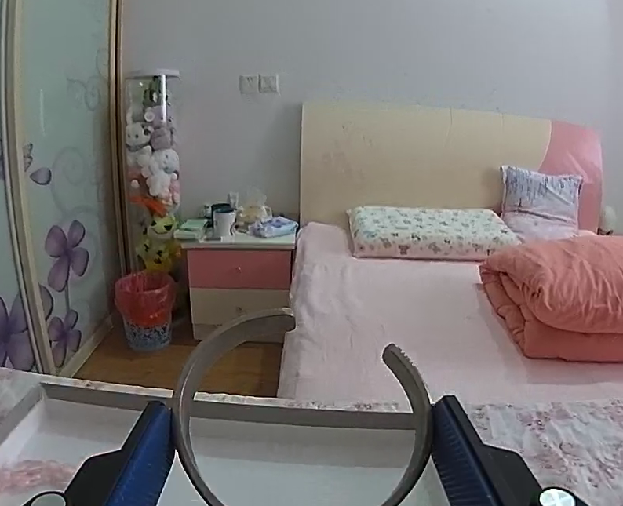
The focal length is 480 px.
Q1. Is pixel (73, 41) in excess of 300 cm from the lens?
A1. No

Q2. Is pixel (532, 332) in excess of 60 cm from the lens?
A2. Yes

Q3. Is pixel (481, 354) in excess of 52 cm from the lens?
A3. Yes

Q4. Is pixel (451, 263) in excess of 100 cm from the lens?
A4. Yes

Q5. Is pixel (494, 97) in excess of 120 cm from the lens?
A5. Yes

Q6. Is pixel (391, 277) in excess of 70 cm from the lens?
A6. Yes

